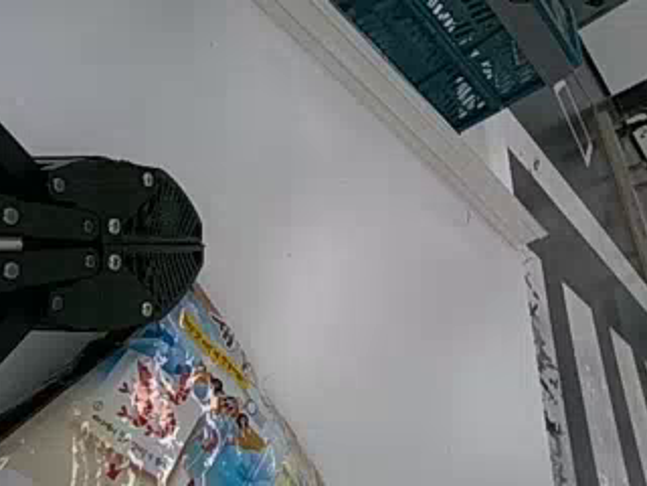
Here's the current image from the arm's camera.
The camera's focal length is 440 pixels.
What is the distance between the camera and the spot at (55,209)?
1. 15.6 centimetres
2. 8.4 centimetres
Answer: 1
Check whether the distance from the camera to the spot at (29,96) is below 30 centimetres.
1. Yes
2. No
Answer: 1
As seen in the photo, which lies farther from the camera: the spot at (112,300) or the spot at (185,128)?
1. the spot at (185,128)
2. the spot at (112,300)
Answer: 1
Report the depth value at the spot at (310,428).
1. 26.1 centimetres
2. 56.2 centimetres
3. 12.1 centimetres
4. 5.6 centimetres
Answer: 1
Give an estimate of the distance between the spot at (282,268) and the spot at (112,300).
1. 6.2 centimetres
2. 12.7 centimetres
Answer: 2
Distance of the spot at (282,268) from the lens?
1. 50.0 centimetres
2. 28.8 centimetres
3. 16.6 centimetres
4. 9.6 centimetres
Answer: 2
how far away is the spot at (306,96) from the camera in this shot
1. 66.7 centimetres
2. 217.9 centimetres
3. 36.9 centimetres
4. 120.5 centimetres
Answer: 3
